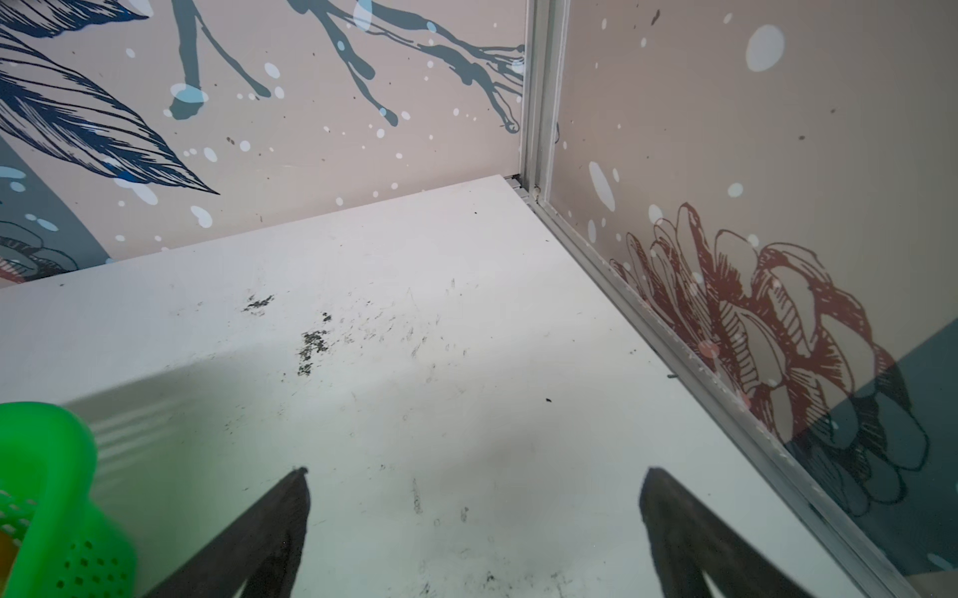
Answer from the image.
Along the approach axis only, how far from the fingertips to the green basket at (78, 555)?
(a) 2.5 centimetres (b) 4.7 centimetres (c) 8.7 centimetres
(a) 2.5 centimetres
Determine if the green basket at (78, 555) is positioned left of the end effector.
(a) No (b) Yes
(b) Yes
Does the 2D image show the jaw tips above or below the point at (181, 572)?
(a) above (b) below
(a) above
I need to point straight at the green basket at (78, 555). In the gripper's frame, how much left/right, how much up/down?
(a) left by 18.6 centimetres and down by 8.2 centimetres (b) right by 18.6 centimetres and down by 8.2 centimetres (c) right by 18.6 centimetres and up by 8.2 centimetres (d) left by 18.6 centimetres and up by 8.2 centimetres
(a) left by 18.6 centimetres and down by 8.2 centimetres
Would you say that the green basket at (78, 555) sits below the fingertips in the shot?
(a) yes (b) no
(a) yes
